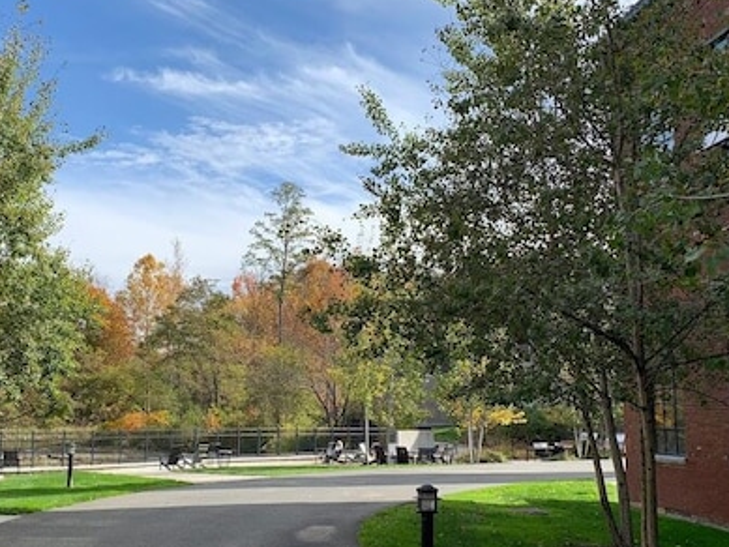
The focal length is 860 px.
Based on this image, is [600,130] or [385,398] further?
[385,398]

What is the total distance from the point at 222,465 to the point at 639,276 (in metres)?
25.6

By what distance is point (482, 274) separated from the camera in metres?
7.63

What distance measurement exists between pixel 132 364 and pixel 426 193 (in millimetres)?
36341

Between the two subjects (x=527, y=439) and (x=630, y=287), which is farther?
(x=527, y=439)

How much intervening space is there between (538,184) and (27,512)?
1022 centimetres

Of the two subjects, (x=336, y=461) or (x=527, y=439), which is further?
(x=527, y=439)

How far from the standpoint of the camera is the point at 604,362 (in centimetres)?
857

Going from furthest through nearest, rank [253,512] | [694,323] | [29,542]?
[253,512] → [29,542] → [694,323]

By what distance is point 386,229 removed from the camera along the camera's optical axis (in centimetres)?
1145

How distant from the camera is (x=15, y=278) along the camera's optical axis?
1516 centimetres

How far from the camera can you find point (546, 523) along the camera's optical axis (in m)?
14.3

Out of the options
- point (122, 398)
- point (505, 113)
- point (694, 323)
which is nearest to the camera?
point (694, 323)

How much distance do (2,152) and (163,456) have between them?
18.5 m

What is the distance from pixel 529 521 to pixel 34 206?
10658 millimetres

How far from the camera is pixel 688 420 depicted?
51.0 feet

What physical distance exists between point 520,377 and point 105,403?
3783 centimetres

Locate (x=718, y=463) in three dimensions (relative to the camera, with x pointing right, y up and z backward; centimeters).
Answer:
(574, -311, -1460)

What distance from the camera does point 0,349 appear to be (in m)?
15.1

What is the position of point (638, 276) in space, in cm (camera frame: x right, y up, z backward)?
(204, -3, -674)

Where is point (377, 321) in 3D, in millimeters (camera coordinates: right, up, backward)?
(164, -646, -11641)

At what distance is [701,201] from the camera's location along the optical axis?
15.6 feet

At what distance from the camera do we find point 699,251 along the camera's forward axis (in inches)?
151
